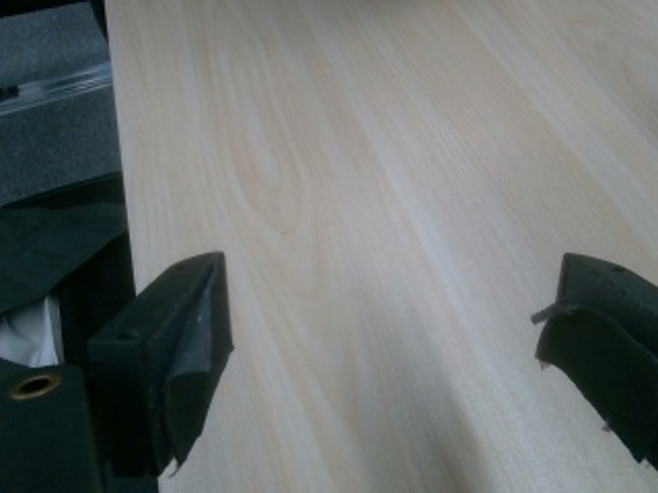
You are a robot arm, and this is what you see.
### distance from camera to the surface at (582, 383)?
about 0.086 m

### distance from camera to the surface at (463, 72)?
about 0.217 m

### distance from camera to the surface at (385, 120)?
about 0.205 m

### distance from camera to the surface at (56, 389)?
about 0.063 m

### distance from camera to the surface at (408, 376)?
about 0.146 m

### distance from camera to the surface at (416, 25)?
about 0.238 m

